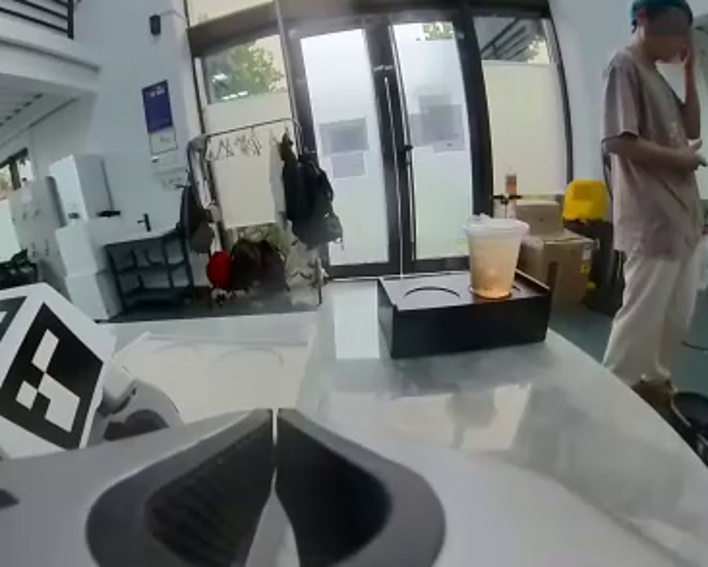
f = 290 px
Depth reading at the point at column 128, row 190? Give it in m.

2.21 m.

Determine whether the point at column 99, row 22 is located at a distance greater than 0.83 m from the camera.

Yep.

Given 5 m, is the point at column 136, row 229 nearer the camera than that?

Yep.

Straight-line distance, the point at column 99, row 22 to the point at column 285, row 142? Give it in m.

2.52 m.

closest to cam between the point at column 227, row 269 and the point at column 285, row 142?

The point at column 285, row 142.

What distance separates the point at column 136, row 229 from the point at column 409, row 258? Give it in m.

2.78 m.

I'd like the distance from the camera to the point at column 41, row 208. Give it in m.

1.78 m.

